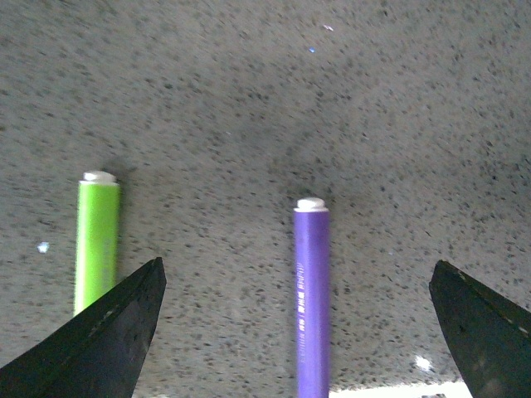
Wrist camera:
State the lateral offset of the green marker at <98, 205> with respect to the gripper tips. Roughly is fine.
3 in to the left
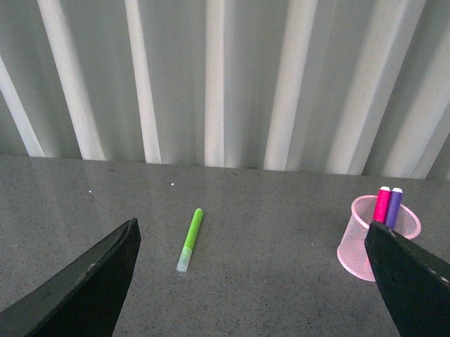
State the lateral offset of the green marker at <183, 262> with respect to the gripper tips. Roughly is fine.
3 in to the left
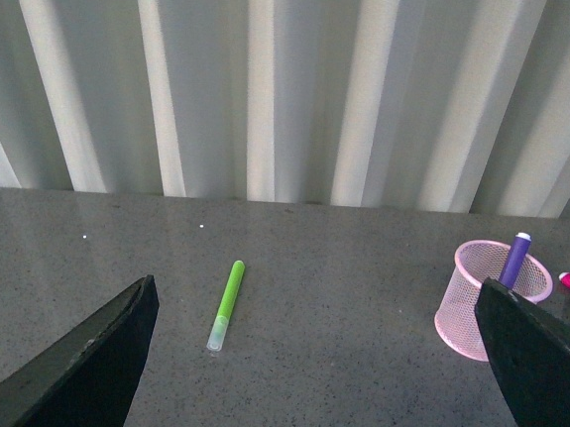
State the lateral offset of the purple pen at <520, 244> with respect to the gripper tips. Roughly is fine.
10 in to the right
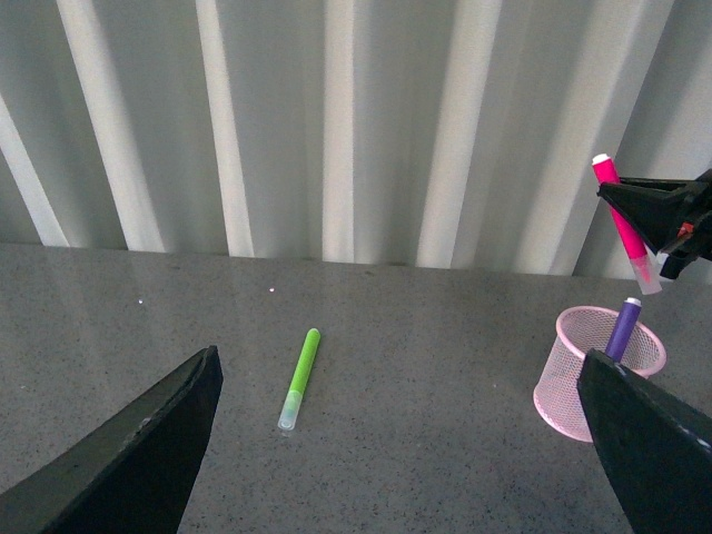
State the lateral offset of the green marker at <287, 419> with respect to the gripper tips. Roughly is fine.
3 in to the left
